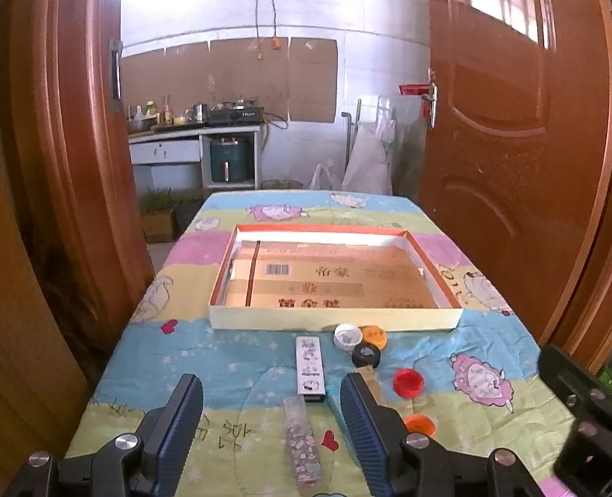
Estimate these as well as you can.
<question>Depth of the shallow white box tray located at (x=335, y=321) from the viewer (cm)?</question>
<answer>33.6 cm</answer>
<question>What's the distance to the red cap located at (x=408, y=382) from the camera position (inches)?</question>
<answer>10.6 in</answer>
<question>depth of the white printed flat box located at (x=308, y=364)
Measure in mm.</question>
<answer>286 mm</answer>
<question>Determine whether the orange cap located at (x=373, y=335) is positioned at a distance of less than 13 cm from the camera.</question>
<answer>no</answer>
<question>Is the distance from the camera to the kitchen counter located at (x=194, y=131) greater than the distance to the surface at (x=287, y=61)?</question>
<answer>no</answer>
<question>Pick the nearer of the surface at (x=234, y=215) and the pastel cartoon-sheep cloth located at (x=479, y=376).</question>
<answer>the pastel cartoon-sheep cloth located at (x=479, y=376)</answer>
